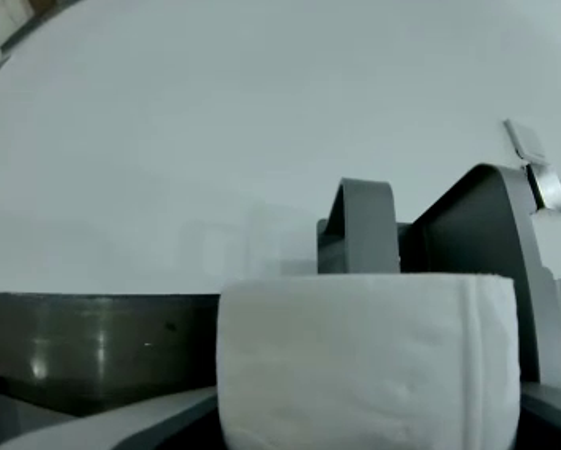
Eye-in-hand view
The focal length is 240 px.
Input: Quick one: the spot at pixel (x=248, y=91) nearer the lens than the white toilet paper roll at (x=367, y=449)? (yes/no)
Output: No.
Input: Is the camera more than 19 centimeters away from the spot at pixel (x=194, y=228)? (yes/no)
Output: Yes.
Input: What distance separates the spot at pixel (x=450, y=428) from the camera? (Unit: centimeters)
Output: 4.1 centimeters.
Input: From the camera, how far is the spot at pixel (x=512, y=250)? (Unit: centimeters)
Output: 6.8 centimeters.
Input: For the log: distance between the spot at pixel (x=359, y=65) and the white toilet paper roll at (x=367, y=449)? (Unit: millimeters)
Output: 419 millimeters.
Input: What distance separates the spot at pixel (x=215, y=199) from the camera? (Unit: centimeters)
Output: 25.2 centimeters.
